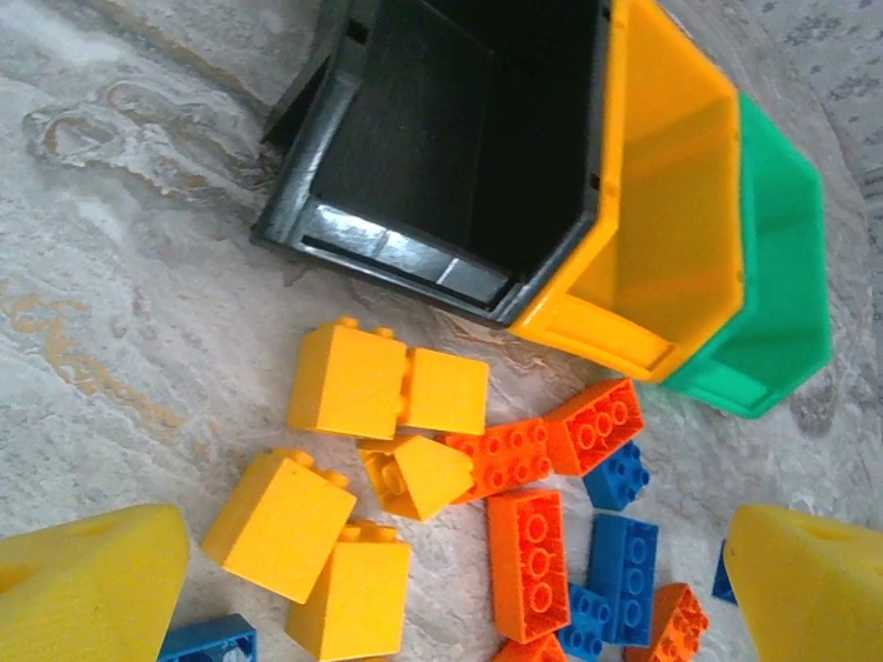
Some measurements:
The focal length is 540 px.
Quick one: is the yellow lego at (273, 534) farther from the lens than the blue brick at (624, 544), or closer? closer
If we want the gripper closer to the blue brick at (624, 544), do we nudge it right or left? right
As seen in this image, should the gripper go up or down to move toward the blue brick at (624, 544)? down
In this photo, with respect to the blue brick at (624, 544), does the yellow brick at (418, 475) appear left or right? left
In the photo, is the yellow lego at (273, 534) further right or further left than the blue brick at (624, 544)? left
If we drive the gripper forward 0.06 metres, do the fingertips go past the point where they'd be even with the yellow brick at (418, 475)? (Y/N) N
